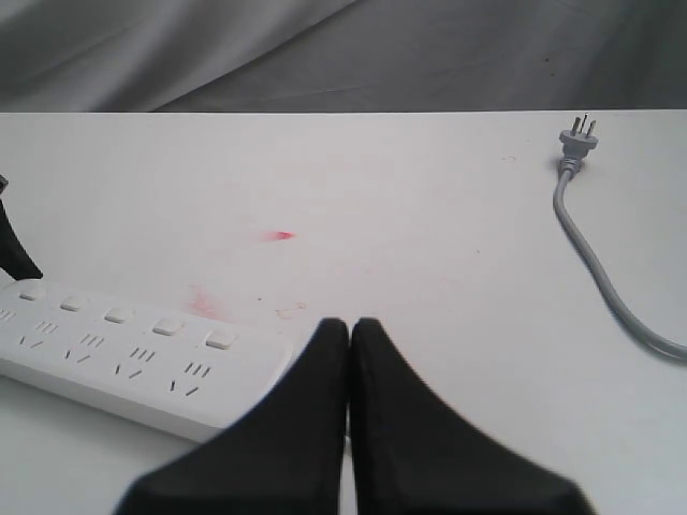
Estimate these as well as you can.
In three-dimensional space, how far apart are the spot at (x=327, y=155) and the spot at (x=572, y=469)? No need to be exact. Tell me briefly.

About 420 millimetres.

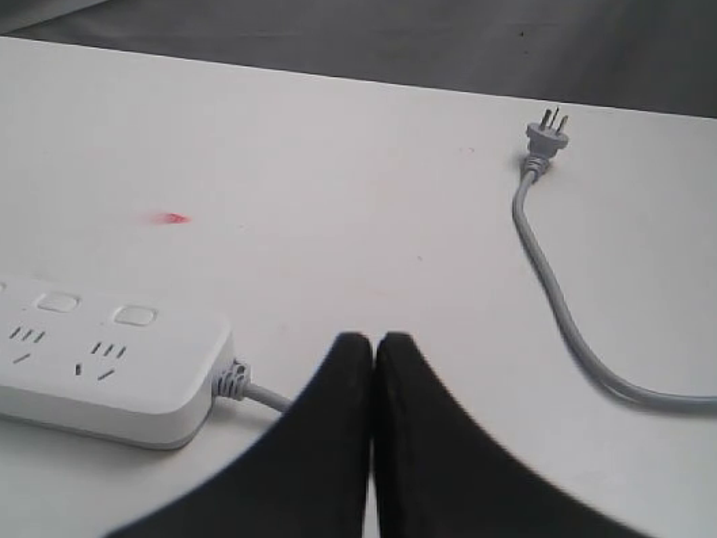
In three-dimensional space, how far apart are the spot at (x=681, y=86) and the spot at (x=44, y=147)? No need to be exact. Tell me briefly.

About 1036 millimetres.

